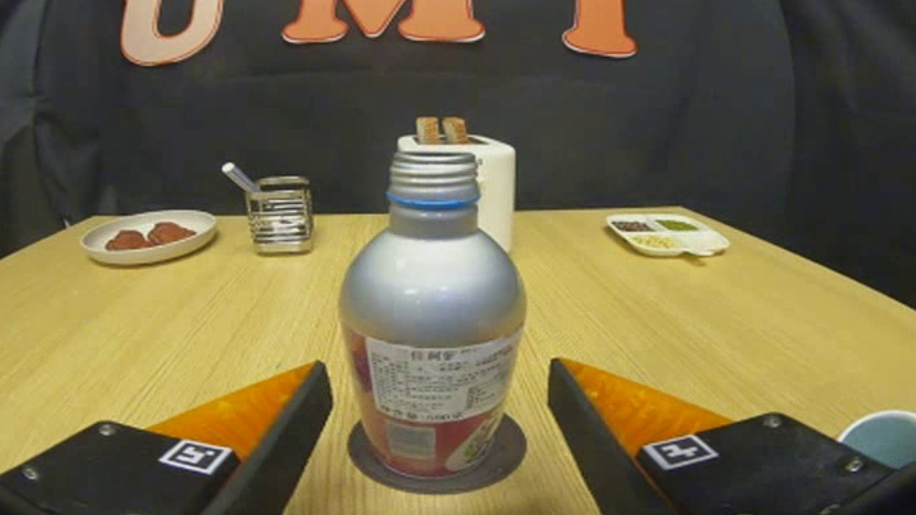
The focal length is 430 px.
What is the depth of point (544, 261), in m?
0.52
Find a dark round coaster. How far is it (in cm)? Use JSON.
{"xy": [494, 469], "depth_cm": 19.3}
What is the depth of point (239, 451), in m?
0.09
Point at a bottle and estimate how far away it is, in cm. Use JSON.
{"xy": [431, 315], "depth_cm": 14.0}
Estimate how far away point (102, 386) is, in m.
0.23
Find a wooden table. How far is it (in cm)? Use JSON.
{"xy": [100, 336], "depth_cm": 29.4}
